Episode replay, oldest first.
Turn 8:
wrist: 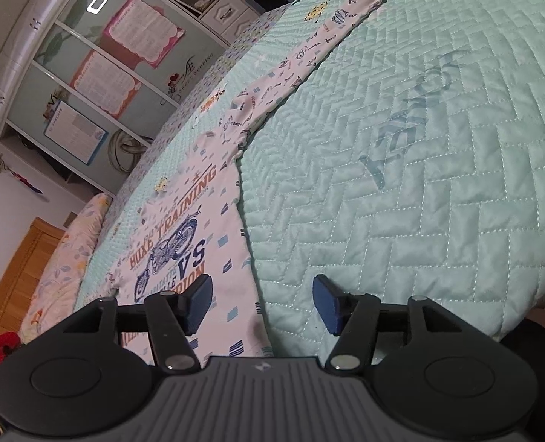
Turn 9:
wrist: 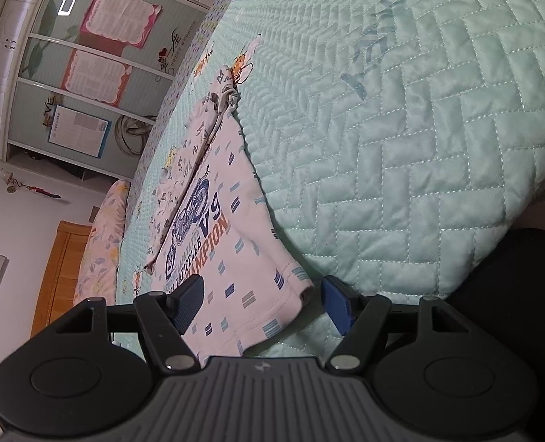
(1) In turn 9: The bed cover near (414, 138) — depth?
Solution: 11.9 centimetres
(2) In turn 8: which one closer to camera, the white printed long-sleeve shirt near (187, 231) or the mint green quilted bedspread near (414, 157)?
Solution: the mint green quilted bedspread
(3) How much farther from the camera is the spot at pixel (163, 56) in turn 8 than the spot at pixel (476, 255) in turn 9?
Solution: 191.7 centimetres
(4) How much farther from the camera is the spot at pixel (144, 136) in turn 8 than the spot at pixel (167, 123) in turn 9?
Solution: 133.3 centimetres
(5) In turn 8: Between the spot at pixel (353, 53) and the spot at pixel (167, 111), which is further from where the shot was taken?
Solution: the spot at pixel (167, 111)
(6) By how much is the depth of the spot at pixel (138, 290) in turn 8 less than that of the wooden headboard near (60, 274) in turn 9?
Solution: 117.4 centimetres
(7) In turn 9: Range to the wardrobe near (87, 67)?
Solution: 182.9 centimetres
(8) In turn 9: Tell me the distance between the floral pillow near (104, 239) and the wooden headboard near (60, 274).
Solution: 61.8 centimetres
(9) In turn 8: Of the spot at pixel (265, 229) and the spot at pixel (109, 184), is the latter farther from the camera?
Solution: yes
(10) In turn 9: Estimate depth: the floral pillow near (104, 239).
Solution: 144.3 centimetres
